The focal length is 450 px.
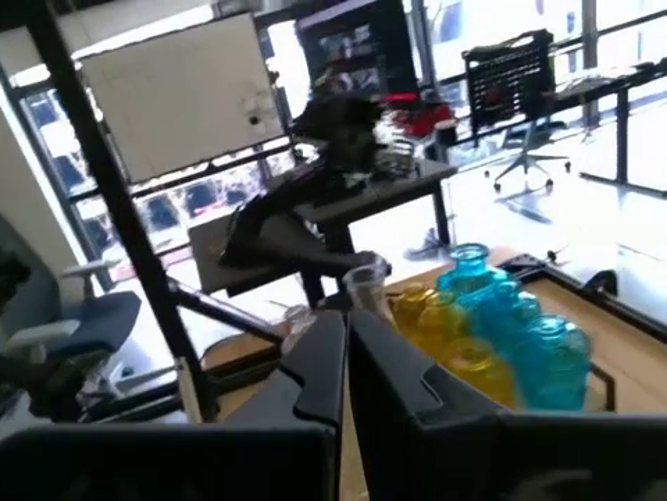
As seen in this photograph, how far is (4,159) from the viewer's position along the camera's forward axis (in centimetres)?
290.0

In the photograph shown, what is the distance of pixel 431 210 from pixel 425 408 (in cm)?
325.8

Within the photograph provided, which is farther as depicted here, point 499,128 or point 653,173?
point 653,173

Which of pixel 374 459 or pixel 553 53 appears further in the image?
pixel 553 53

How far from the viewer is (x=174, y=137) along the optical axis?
3097 mm

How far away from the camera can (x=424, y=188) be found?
4.245 feet

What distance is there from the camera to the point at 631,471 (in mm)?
37

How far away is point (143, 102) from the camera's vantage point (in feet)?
9.722

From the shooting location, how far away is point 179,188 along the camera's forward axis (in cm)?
331.6

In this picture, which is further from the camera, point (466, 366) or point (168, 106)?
point (168, 106)

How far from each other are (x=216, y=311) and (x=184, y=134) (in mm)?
2638

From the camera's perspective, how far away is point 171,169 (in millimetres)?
3172

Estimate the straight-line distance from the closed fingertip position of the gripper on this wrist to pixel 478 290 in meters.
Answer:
0.455

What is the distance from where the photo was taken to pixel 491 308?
1.662ft

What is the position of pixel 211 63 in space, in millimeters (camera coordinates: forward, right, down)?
(3009, -832, -1275)

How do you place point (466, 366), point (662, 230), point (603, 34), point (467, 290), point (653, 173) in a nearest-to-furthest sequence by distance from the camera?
1. point (466, 366)
2. point (467, 290)
3. point (662, 230)
4. point (653, 173)
5. point (603, 34)

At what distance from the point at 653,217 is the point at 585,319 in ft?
8.128

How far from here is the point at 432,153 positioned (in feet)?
8.804

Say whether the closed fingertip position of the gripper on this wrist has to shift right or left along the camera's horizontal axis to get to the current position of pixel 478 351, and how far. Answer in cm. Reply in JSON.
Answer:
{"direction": "right", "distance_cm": 13.3}

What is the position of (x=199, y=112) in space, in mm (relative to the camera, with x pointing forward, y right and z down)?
(3085, -941, -967)

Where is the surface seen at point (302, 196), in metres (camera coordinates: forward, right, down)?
(0.816, -0.058, -0.097)

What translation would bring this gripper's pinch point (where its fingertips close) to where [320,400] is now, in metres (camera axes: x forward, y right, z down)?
(-0.047, -0.004, 0.002)

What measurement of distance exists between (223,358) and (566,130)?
140.09 inches

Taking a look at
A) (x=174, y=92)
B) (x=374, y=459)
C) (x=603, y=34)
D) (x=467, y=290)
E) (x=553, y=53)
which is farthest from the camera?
(x=603, y=34)

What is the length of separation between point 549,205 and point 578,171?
528 millimetres

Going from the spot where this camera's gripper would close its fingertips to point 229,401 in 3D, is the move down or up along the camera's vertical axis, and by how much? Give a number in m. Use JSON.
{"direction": "down", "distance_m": 0.261}

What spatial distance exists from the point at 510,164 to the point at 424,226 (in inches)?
40.71
